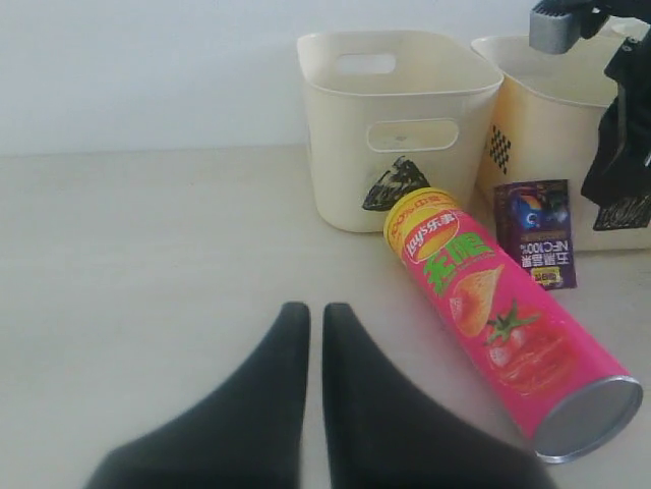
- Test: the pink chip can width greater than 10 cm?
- Nope
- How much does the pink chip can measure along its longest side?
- 21 cm
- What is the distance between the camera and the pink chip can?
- 26 cm
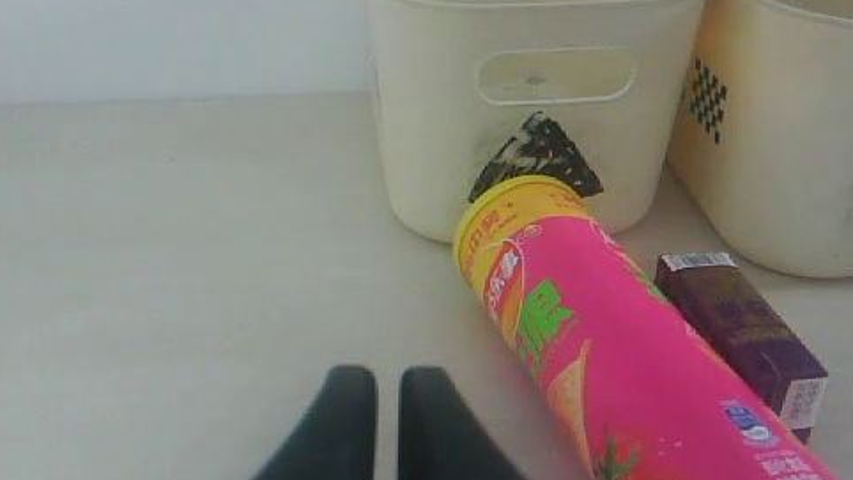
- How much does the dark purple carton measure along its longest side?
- 8 cm
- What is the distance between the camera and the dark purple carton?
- 36 cm
